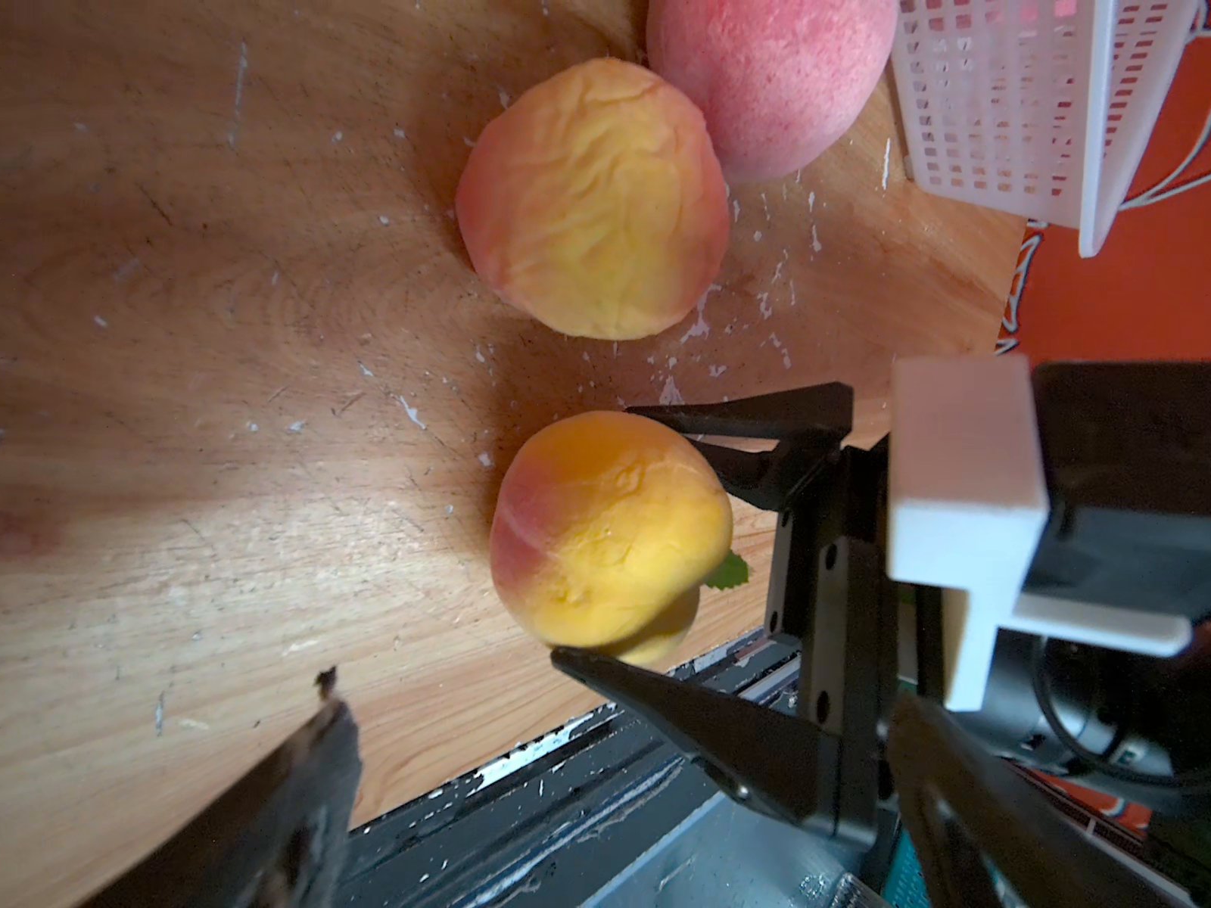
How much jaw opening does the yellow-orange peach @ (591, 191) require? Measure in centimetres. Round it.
About 7 cm

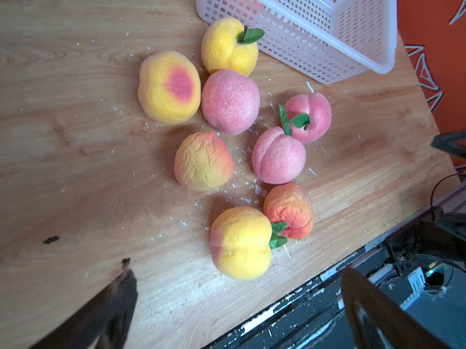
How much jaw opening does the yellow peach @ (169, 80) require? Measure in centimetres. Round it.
About 7 cm

